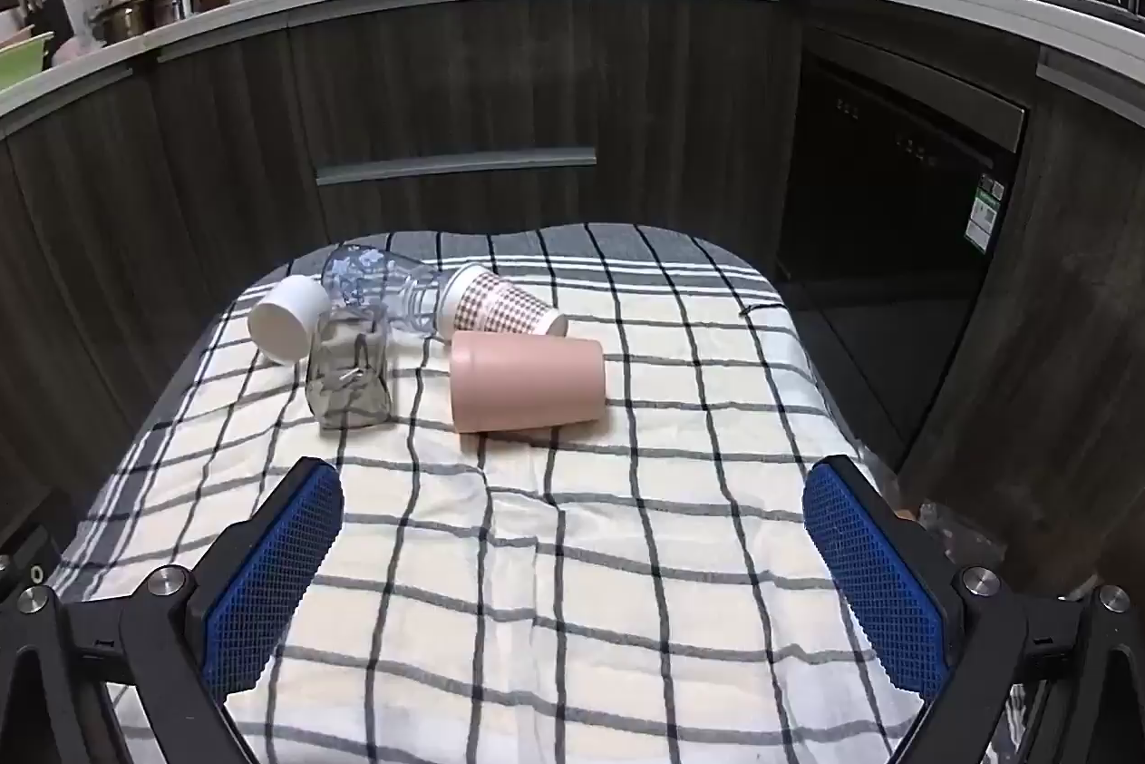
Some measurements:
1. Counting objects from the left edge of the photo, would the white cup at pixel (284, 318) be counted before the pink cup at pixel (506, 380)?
Yes.
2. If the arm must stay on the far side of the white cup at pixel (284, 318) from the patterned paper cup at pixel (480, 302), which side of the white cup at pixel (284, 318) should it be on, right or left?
Left.
